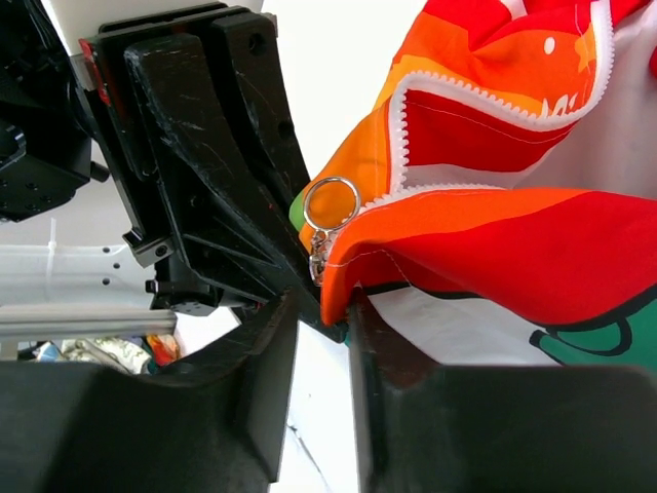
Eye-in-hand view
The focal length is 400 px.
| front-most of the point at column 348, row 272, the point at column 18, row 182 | the point at column 348, row 272 |
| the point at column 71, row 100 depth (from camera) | 7.5 inches |
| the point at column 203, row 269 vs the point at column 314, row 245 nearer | the point at column 314, row 245 |
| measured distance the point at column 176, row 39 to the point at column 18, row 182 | 6.1 inches |
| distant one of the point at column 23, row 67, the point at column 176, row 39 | the point at column 23, row 67 |
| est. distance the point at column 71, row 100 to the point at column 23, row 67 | 0.9 inches |
